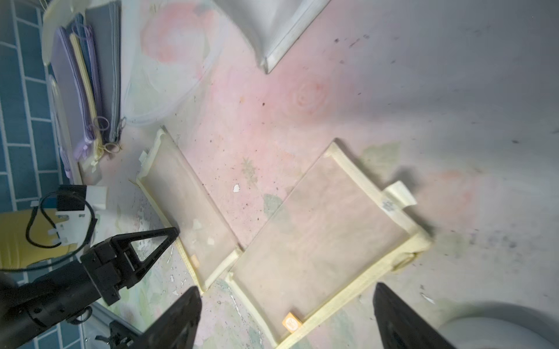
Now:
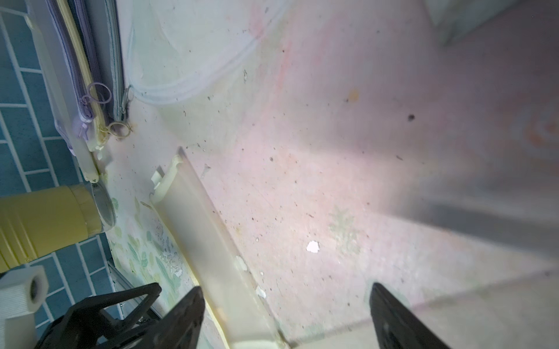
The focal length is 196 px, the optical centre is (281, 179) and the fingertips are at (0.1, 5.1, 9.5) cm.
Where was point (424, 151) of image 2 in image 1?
[270, 117]
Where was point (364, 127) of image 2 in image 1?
[248, 112]
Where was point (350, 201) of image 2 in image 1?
[249, 152]
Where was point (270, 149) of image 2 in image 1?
[209, 135]
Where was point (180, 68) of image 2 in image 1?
[159, 101]
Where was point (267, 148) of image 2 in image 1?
[208, 135]
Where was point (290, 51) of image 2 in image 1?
[215, 83]
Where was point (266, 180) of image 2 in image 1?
[209, 155]
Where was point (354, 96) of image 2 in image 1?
[242, 99]
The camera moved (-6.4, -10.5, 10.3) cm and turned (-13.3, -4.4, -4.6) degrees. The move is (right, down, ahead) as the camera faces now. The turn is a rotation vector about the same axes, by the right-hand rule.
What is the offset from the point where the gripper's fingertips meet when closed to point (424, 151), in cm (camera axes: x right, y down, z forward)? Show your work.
Same point in image 1: (270, 117)
Lens distortion: small
With the camera's turn undone = (270, 117) rotated by (13.3, 4.4, 4.6) degrees = (292, 62)
Disparity in x = 292 − 424 = -132 px
Pixels from centre = 292 − 281 = 11 px
Depth = (focal length × move right − pixels from centre × move ahead) / disparity = (196 × (-6.4) − 11 × 10.3) / (-132) = (-1254.4 − 113.3) / (-132) = -1367.7 / (-132) = 10.4 cm
Right of the camera = (x − centre x) × depth / focal length = (424 − 281) × 10.4 / 196 = 7.6 cm
Down from the camera = (y − centre y) × depth / focal length = (151 − 179) × 10.4 / 196 = -1.5 cm
Offset = (right, down, depth) − fingertips = (7.6, -1.5, 10.4) − (0.1, 5.1, 9.5) = (7.5, -6.6, 0.9) cm
Between the fingers? no
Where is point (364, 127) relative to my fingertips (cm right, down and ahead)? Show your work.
Same point in image 1: (248, 112)
Lens distortion: small
With the camera's turn undone = (248, 112) rotated by (13.3, 4.4, 4.6) degrees = (268, 54)
Disparity in x = 268 − 364 = -96 px
Pixels from centre = 268 − 281 = -13 px
Depth = (focal length × move right − pixels from centre × move ahead) / disparity = (196 × (-6.4) − (-13) × 10.3) / (-96) = (-1254.4 − (-133.9)) / (-96) = -1120.5 / (-96) = 11.7 cm
Right of the camera ≈ 5.0 cm
Down from the camera ≈ -2.9 cm
Offset = (right, down, depth) − fingertips = (5.0, -2.9, 11.7) − (0.1, 5.1, 9.5) = (4.9, -8.0, 2.2) cm
Between the fingers? no
